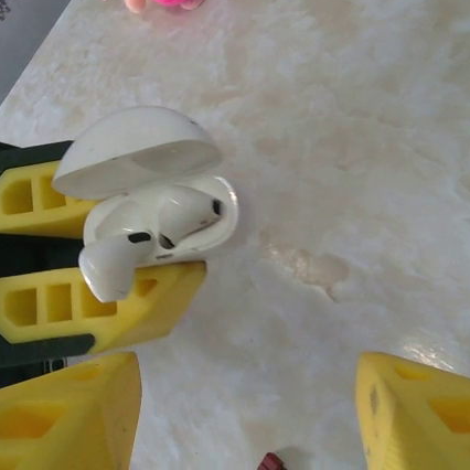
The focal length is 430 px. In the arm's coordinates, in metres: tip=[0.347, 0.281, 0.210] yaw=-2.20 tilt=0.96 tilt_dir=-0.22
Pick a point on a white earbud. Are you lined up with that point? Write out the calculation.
White earbud: pixel (108, 259)
Where the gripper would land if lowered vertically: (415, 376)
Offset right in the picture ≈ -0.030 m
Offset up in the picture ≈ 0.025 m
Picture right, in the arm's axes = (cos(yaw), sin(yaw)) = (cos(-2.20), sin(-2.20)) = (-0.589, -0.808)
Picture up, in the arm's axes = (-sin(yaw), cos(yaw)) = (0.808, -0.589)
Move = offset right * picture right + offset up * picture up = -0.030 * (-0.589, -0.808) + 0.025 * (0.808, -0.589) = (0.038, 0.010) m
Goal = tip + move = (0.347, 0.281) + (0.038, 0.010) = (0.385, 0.291) m
Length of the move = sqrt(0.038^2 + 0.010^2) = 0.039 m
Lined up (within 0.02 m)? 0.039 >= 0.02, so no
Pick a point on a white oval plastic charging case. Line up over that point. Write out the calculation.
White oval plastic charging case: pixel (138, 152)
Where the gripper would land if lowered vertically: (415, 376)
Offset right in the picture ≈ -0.016 m
Offset up in the picture ≈ 0.048 m
Picture right, in the arm's axes = (cos(yaw), sin(yaw)) = (cos(-2.20), sin(-2.20)) = (-0.589, -0.808)
Picture up, in the arm's axes = (-sin(yaw), cos(yaw)) = (0.808, -0.589)
Move = offset right * picture right + offset up * picture up = -0.016 * (-0.589, -0.808) + 0.048 * (0.808, -0.589) = (0.048, -0.015) m
Goal = tip + move = (0.347, 0.281) + (0.048, -0.015) = (0.395, 0.266) m
Length of the move = sqrt(0.048^2 + (-0.015)^2) = 0.050 m
Lined up before the move (within 0.02 m)? 0.050 >= 0.02, so no
